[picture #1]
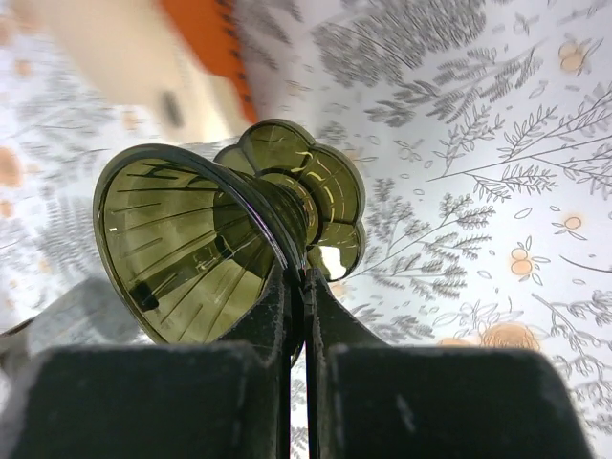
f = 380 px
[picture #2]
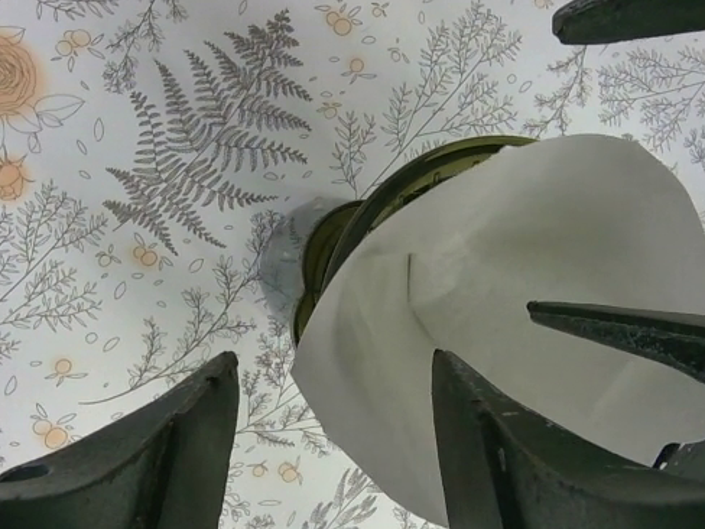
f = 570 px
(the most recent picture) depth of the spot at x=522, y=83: 38.6 centimetres.
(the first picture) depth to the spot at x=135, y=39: 24.9 centimetres.
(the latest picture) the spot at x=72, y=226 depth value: 31.4 centimetres.
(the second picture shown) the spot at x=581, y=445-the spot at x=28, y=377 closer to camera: The spot at x=581, y=445.
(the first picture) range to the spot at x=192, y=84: 29.9 centimetres.
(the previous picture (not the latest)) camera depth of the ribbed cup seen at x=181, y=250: 20.2 centimetres.
